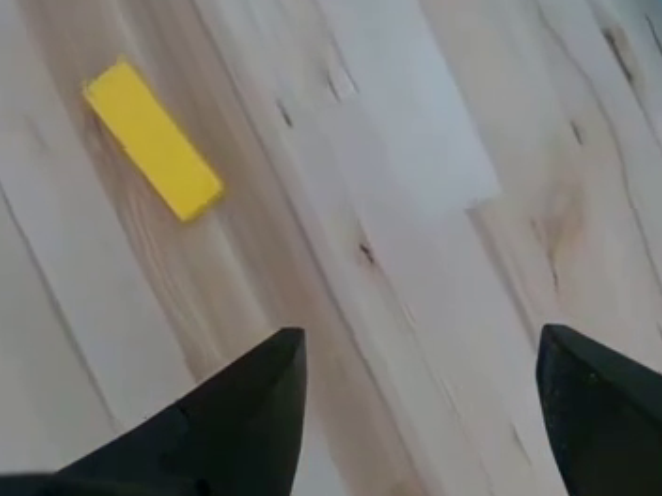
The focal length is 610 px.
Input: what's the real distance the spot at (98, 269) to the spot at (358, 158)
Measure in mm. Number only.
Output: 136
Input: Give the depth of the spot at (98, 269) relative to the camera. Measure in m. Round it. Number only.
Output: 0.30
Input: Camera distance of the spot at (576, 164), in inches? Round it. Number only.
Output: 11
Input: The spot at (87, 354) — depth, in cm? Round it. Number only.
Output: 30
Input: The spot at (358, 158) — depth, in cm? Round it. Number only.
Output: 29
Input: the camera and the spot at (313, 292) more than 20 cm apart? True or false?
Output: True.
